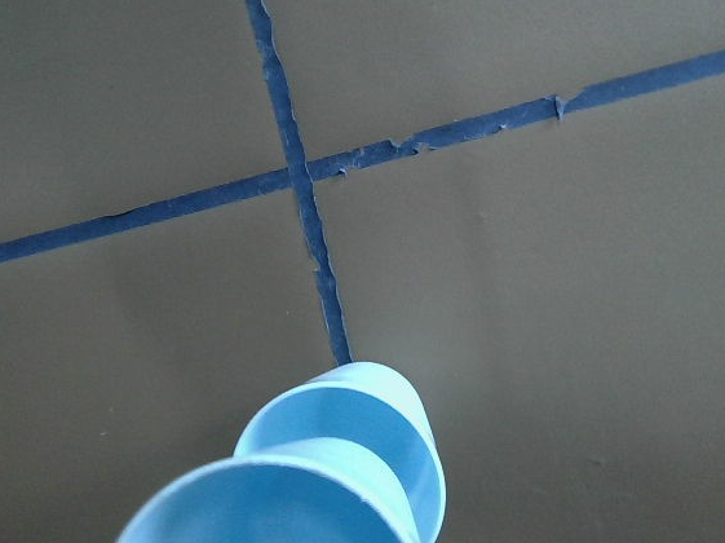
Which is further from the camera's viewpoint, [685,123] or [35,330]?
[35,330]

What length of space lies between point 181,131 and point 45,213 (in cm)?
8.5

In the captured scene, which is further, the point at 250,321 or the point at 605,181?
the point at 250,321

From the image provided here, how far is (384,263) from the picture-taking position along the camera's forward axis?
286mm

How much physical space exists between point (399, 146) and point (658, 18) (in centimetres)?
12.6

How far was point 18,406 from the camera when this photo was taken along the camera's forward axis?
12.62 inches

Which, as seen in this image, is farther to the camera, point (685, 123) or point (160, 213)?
point (160, 213)

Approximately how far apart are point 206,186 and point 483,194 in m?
0.135

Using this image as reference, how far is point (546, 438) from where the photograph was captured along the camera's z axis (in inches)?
11.04

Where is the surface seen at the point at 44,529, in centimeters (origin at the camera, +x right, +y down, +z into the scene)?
(-17.0, 13.8, 32.3)

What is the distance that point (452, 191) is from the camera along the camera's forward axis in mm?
278

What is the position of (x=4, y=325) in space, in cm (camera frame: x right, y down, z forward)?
(-18.9, 2.8, 31.8)

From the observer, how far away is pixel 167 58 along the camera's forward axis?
294mm

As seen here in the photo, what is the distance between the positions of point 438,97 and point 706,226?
133 mm

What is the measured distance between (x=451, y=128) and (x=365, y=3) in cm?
7.2

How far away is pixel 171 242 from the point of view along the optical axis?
0.301 m

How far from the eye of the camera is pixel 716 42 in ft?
0.843

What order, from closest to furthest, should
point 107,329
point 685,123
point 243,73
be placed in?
1. point 685,123
2. point 243,73
3. point 107,329

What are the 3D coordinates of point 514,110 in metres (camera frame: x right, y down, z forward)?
(0.070, -0.074, 0.272)

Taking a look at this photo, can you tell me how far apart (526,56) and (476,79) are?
0.024 m

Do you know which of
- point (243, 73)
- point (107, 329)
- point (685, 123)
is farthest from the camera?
point (107, 329)

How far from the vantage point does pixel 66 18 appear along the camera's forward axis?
30.1 centimetres

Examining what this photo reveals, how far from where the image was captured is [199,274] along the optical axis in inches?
11.81
